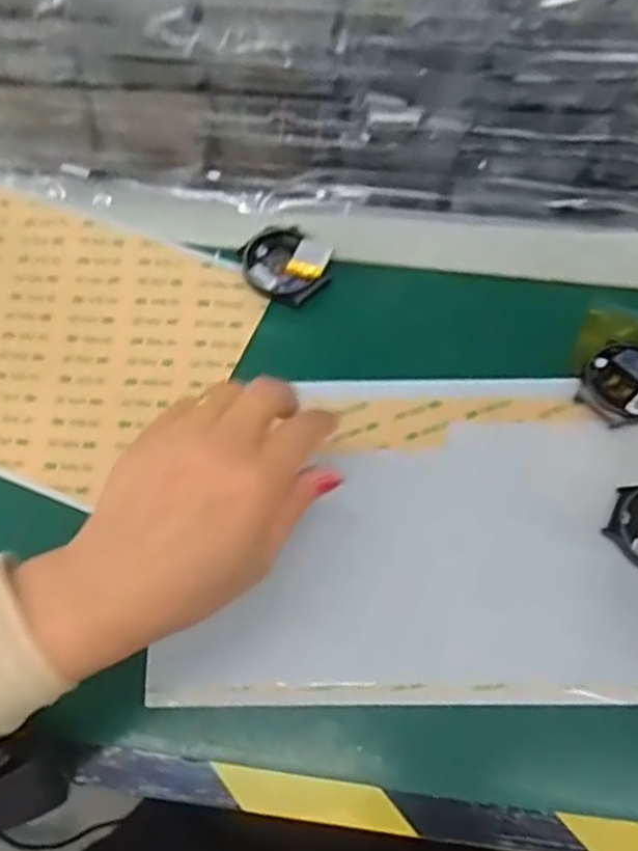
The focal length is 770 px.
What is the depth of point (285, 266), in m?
0.426
